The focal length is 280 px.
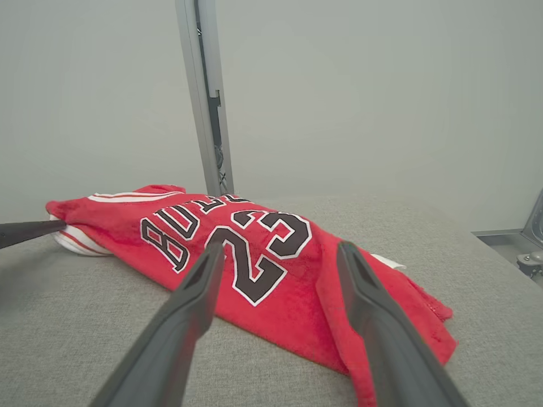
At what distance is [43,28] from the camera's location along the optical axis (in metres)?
0.529

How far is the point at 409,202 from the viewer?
0.440 m

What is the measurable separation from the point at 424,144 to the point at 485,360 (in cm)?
61.9

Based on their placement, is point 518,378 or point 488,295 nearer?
point 518,378

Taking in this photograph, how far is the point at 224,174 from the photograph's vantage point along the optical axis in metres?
0.719

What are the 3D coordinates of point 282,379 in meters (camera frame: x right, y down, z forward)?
(0.007, 0.115, 0.181)

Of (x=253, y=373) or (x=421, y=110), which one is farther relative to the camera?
(x=421, y=110)

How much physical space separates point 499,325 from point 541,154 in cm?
78.2

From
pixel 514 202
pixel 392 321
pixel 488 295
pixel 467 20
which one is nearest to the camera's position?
pixel 392 321

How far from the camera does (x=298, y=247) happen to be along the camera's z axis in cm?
22.9

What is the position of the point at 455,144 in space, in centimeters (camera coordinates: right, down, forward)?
(46.7, -14.8, 70.3)

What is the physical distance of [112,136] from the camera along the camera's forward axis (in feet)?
2.099

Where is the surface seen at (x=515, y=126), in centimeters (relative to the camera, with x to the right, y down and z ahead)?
(61.6, -19.4, 68.6)

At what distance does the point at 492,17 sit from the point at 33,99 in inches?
39.08

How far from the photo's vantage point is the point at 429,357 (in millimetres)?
60

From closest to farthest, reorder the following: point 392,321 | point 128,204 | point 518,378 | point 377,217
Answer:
point 392,321 → point 518,378 → point 128,204 → point 377,217

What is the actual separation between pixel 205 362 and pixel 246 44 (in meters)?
0.587

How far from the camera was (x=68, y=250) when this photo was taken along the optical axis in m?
0.317

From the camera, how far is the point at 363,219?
378 millimetres

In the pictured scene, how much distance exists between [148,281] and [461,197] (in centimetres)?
83.7

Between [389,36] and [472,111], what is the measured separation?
11.04 inches

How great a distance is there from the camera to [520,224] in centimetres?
83.7

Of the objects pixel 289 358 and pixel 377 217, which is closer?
pixel 289 358
